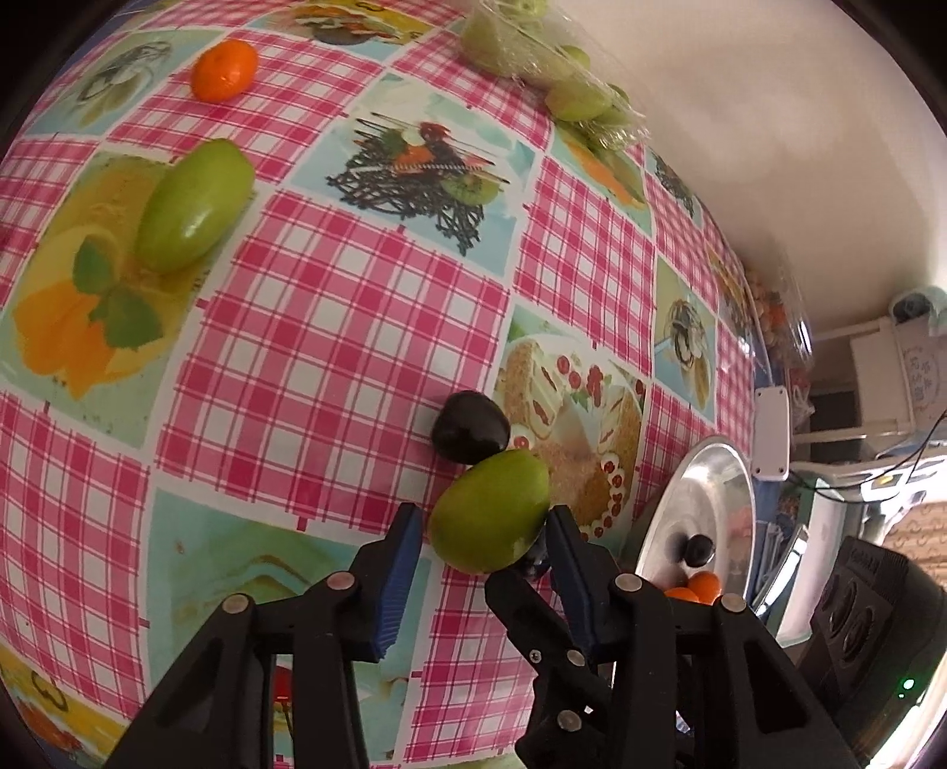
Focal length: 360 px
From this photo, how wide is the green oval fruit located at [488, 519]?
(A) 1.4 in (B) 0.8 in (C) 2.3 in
(A) 1.4 in

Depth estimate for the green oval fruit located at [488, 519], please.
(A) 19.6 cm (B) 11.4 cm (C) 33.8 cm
(B) 11.4 cm

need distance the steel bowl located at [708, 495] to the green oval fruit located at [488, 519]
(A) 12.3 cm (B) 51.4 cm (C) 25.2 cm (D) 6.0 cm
(C) 25.2 cm

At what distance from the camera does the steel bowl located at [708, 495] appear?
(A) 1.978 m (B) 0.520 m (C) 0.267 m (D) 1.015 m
(C) 0.267 m

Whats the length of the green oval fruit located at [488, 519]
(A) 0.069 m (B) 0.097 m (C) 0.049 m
(C) 0.049 m

